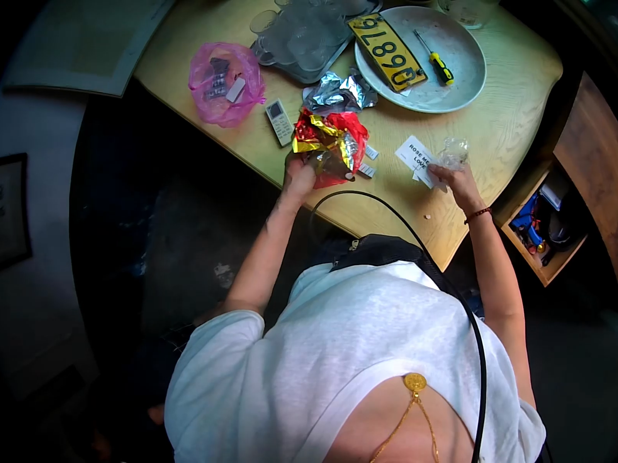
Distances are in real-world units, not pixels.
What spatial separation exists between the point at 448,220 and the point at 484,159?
0.175 metres

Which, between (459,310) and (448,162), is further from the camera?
(448,162)

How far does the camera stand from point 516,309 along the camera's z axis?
0.252 metres

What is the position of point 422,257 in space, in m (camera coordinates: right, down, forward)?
(0.185, 0.043, 0.357)

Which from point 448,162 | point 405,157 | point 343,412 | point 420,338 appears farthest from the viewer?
point 405,157

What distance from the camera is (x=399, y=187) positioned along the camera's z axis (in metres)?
0.497

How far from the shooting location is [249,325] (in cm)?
22.6

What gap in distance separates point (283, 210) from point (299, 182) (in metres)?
0.052

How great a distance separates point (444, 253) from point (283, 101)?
0.547 metres

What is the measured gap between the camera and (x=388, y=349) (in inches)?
7.20

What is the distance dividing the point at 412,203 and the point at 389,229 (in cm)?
8.0

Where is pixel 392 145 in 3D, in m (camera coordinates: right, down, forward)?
(0.183, -0.192, 0.481)

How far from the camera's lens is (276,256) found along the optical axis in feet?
1.305

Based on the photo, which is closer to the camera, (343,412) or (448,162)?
(343,412)

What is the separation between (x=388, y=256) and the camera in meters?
0.371

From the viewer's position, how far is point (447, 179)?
367 millimetres

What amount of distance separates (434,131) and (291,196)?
354mm

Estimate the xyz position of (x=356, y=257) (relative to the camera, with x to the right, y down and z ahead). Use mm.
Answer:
(78, 43, 386)

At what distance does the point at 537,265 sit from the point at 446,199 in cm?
31.6

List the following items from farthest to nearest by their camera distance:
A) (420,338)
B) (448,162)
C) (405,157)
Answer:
(405,157) → (448,162) → (420,338)

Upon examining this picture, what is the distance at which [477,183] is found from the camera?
436mm

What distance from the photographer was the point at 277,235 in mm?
387

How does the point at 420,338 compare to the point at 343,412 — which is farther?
the point at 420,338
